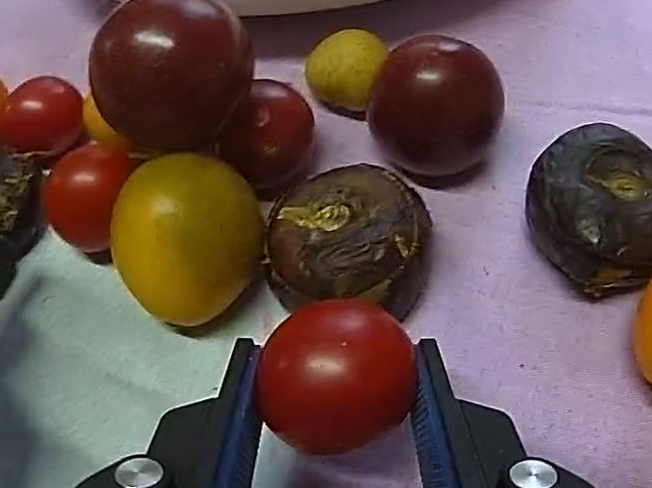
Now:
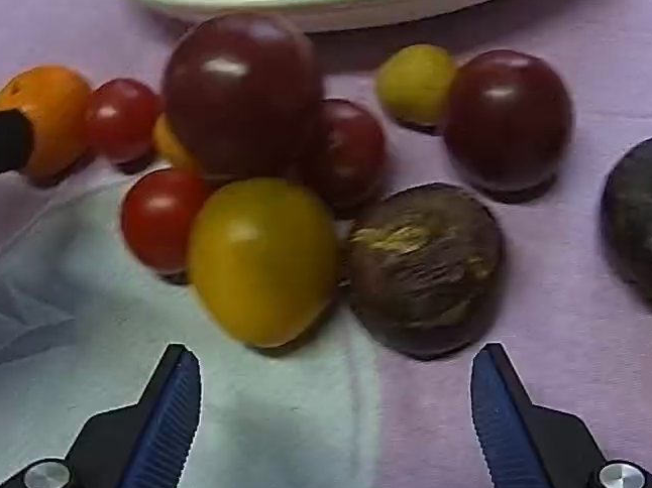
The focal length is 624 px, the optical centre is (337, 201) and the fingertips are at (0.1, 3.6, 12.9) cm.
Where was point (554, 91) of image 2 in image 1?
[484, 76]
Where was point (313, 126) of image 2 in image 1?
[240, 104]
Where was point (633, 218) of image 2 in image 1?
[561, 202]
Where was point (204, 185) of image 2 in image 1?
[128, 161]
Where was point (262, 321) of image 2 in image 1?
[183, 299]
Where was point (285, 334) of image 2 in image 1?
[205, 312]
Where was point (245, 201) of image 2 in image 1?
[168, 176]
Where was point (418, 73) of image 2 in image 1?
[348, 56]
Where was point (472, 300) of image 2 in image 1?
[395, 280]
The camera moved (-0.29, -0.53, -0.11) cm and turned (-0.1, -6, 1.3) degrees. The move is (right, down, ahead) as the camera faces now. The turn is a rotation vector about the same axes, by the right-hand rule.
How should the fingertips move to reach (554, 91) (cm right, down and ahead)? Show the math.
In image 1: (484, 76)
Lens distortion: too large to triangulate
Depth by eye ≈ 15.7 cm
Right of the camera ≈ 5.8 cm
Down from the camera ≈ -2.9 cm
Offset = (right, down, depth) − fingertips = (5.8, -2.9, 15.7) − (0.1, 3.6, 12.9) = (5.7, -6.5, 2.8) cm
Is that point where the fingertips would close? no
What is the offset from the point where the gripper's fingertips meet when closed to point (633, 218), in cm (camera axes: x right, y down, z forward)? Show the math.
In image 1: (561, 202)
Lens distortion: significant, but it mostly cancels in the depth
Corrected for the turn = (561, 202) rotated by (0.1, 6, -1.3) degrees = (638, 195)
Parallax in y = 195 − 218 = -23 px
Pixels from centre = 195 − 201 = -6 px
Depth = (focal length × move down − pixels from centre × move ahead) / parallax = (624 × (-0.53) − (-6) × (-0.11)) / (-23) = (-330.72 − 0.66) / (-23) = -331.38 / (-23) = 14.4 cm
Right of the camera ≈ 7.4 cm
Down from the camera ≈ 0.4 cm
Offset = (right, down, depth) − fingertips = (7.4, 0.4, 14.4) − (0.1, 3.6, 12.9) = (7.3, -3.2, 1.5) cm
Is that point where the fingertips would close? no
